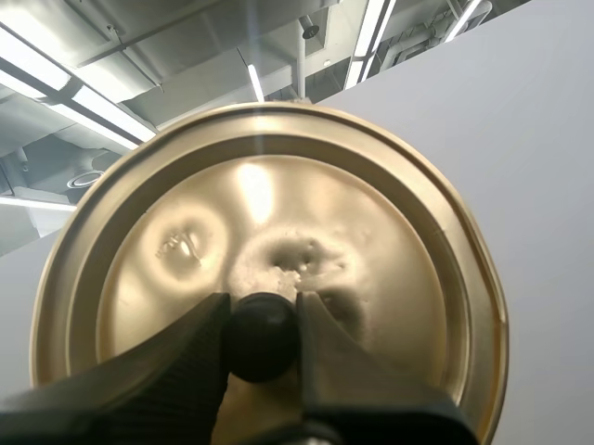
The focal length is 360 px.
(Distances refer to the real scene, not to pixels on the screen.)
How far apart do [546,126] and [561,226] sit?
7.8 centimetres

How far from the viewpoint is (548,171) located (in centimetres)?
26.8

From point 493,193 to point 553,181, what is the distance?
0.152ft

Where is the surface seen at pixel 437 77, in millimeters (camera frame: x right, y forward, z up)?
(104, 279, 111)

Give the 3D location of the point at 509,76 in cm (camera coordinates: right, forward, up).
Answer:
(16.1, 28.0, 11.3)

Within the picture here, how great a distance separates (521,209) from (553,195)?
1.04 inches

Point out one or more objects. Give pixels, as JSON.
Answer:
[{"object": "lid", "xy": [390, 241]}]

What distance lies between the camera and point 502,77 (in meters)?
0.280

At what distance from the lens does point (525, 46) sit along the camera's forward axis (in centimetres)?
28.2

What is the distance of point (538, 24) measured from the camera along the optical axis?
0.284 meters

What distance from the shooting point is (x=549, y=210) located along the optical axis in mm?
264

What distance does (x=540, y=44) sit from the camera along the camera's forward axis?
28.2 cm

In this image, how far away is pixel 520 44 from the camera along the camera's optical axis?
28.3 centimetres

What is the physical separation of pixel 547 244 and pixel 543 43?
16.0 centimetres

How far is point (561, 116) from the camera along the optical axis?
0.273 m
